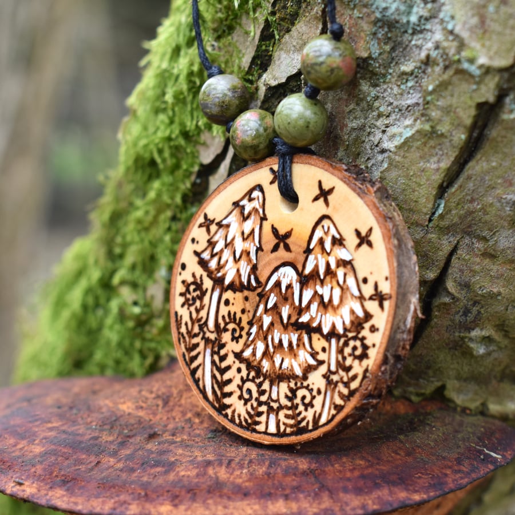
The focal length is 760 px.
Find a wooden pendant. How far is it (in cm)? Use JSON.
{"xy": [294, 299], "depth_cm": 12.4}
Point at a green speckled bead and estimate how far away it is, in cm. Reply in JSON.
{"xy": [328, 62], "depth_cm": 11.7}
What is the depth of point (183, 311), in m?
0.136
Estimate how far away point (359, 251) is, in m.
0.117
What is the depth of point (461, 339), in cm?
13.7
